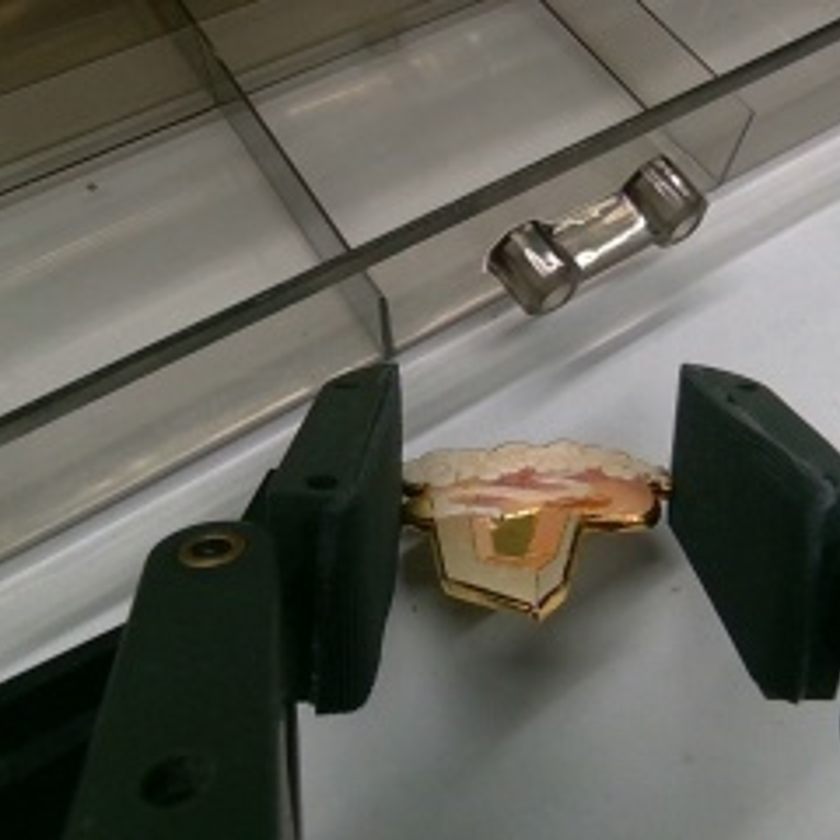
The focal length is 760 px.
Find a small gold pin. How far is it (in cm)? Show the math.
Location: (502, 502)
Opposite edges: (430, 537), (654, 523)
Apparent size = √((654 - 430)² + (537 - 523)²) = 224 px
Real size ≈ 2.7 cm
Distance from the camera = focal length · real size / apparent size = 760 · 2.7 / 224 = 9.2 cm
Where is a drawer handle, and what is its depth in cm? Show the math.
Location: (547, 253)
Opposite edges: (504, 285), (691, 182)
Apparent size = √((691 - 504)² + (285 - 182)²) = 213 px
Real size ≈ 3.4 cm
Distance from the camera = focal length · real size / apparent size = 760 · 3.4 / 213 = 12.1 cm
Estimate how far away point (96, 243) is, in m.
0.13
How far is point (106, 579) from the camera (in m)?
0.11
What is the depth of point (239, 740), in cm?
5.1
